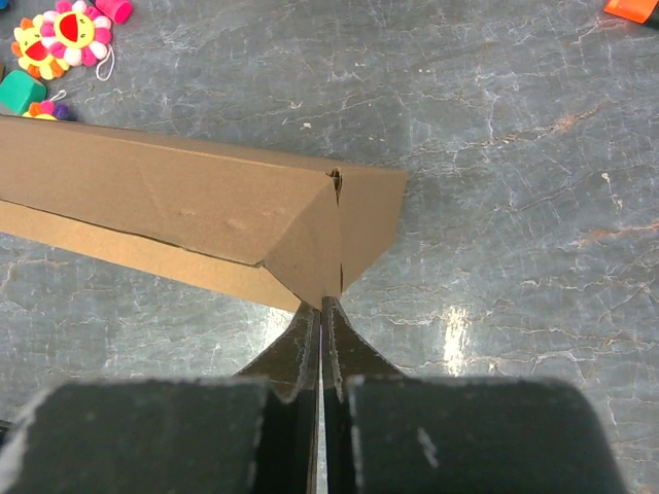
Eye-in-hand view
If you measured straight from the surface at column 75, row 68 to the surface at column 358, row 16 with a ruler, what would you get? Measure in cm. No need to be exact. Tell me briefly.

It's about 32cm.

Where along the depth axis is the surface at column 358, row 16, counting from the camera? Measure in cm. No need to be exact. Tell me briefly.

About 39cm from the camera.

what is distance of the surface at column 204, row 137 to the camera
Measure in cm. No need to be exact. Tell me briefly.

41cm or so.

What depth does the camera see the surface at column 490, row 205 at? Measure in cm. No need to be exact. Tell me briefly.

Its depth is about 35cm.

Let me know the depth of the surface at column 268, row 48. Measure in cm. No need to be exact. Tell me briefly.

I'd say 41cm.

Say which is more distant from the camera: the surface at column 101, row 348 or the surface at column 604, row 240. Tell me briefly.

The surface at column 101, row 348 is further away.

Need depth of the surface at column 75, row 68 from the camera. Measure in cm. No need to be exact. Tell me briefly.

45cm or so.

Determine the distance from the surface at column 204, row 137 to the surface at column 101, row 348. Measure in cm. No need to be exact. Tell me briefly.

About 25cm, straight-line.

